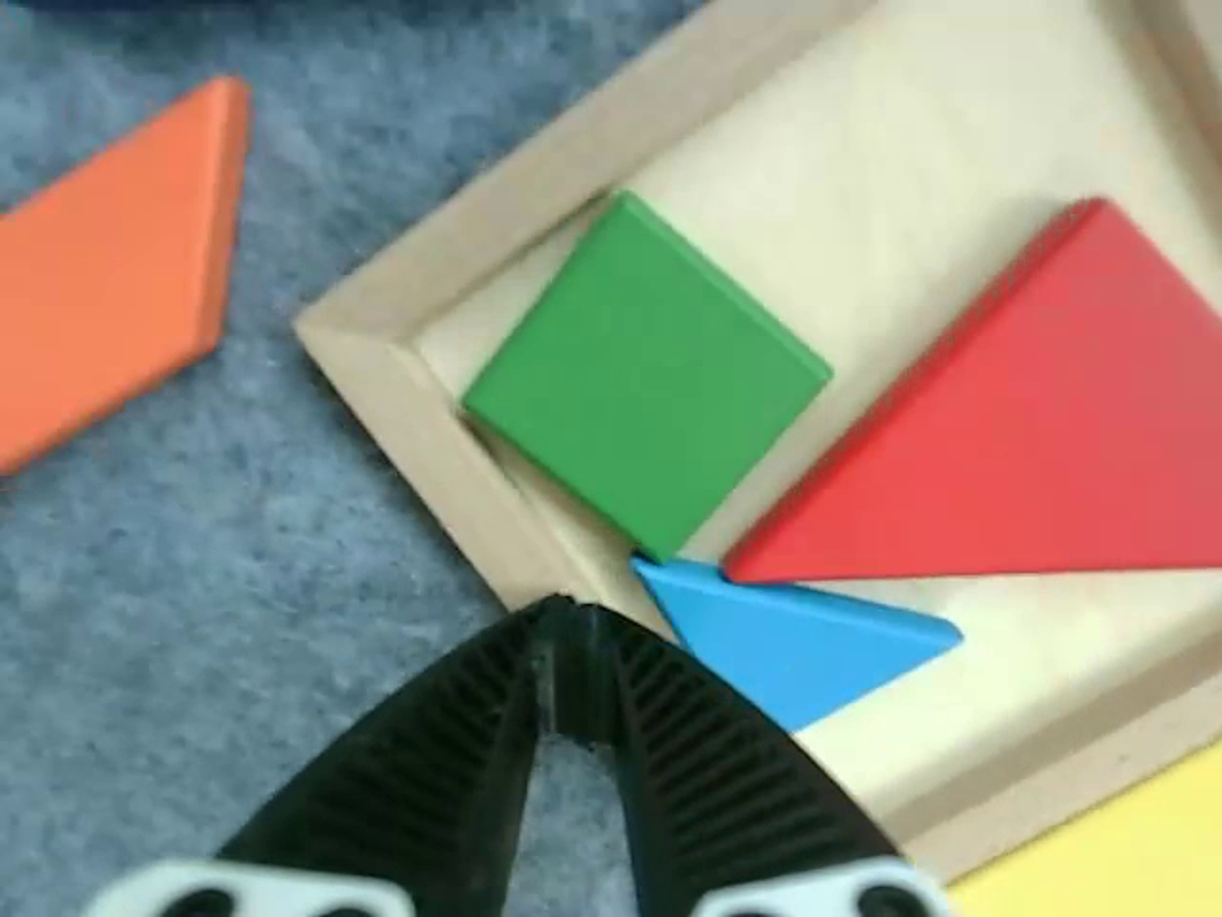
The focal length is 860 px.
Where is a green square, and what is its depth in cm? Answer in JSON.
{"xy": [646, 375], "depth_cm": 11.3}
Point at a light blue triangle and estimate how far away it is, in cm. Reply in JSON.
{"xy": [793, 639], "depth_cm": 12.2}
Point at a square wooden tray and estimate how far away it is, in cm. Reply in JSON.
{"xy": [413, 409], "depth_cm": 11.5}
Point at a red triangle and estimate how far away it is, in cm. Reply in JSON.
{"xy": [1022, 461], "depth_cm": 11.3}
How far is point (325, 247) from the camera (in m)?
0.116
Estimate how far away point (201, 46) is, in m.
0.110
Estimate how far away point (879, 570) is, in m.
0.118
